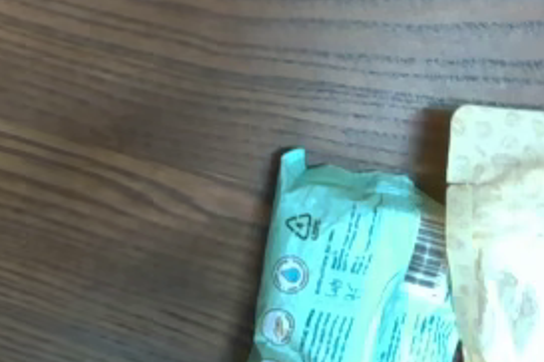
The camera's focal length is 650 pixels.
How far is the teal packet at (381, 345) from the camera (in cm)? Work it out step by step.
Real span ≈ 7.0 cm
Opposite edges: (258, 321), (451, 359)
Span in the image = √((451 − 258)² + (359 − 321)²) = 197 px
Distance = focal length × real span / span in the image = 650 × 7.0 / 197 = 23.1 cm
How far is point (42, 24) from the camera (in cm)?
25.1
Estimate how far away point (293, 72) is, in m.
0.246
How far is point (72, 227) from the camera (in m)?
0.257
